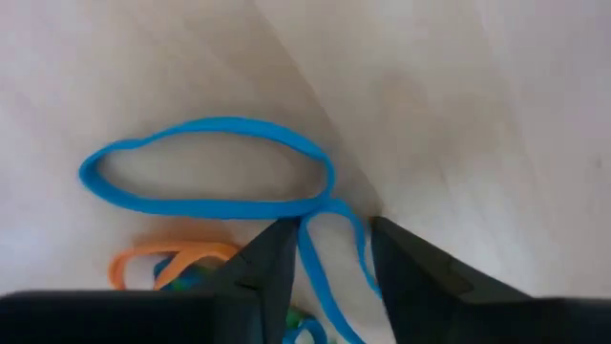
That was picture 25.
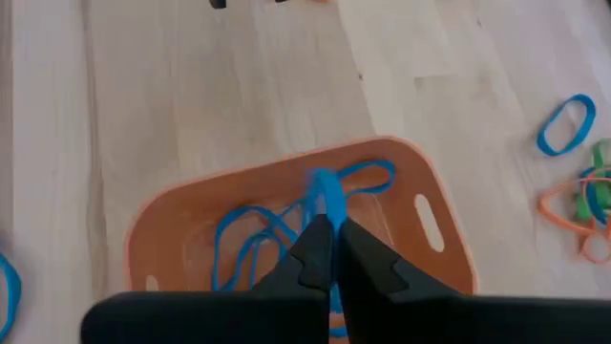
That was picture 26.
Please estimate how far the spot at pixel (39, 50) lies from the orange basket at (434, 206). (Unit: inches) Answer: 10.7 inches
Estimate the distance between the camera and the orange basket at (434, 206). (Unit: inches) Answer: 6.6 inches
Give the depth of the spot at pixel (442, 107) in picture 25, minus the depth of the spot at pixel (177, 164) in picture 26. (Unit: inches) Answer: -4.4 inches
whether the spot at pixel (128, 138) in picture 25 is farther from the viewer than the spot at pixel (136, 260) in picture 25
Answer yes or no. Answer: no
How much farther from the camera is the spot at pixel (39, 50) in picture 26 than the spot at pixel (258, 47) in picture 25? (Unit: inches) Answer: 4.9 inches
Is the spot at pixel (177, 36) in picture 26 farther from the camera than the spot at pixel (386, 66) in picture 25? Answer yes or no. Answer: yes
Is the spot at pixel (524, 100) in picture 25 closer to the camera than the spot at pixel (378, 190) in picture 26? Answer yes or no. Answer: yes
